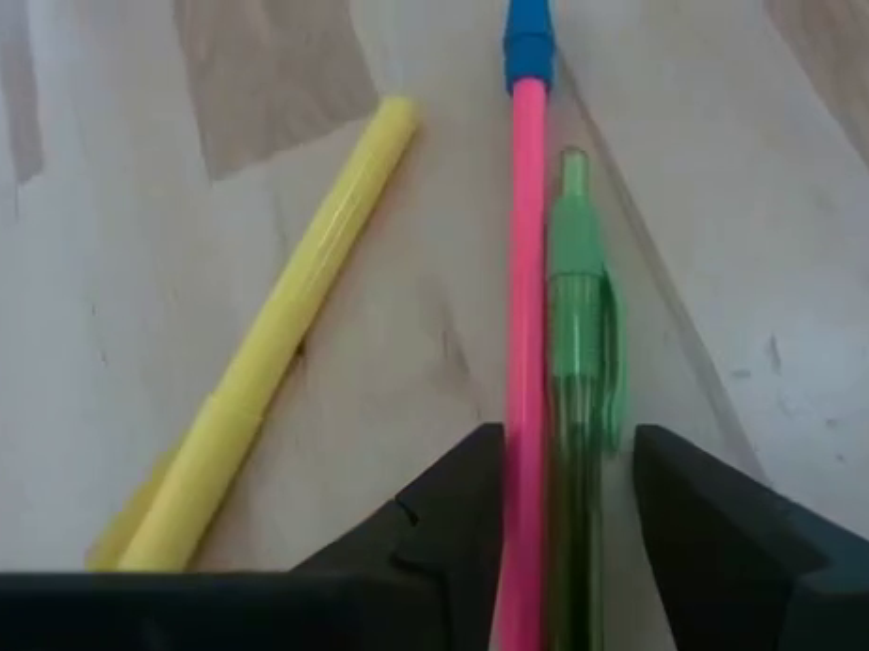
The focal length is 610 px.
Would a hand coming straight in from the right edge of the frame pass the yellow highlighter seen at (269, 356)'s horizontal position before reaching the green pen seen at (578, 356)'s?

no

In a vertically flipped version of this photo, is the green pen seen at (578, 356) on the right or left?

right

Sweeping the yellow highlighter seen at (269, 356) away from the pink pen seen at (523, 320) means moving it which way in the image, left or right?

left

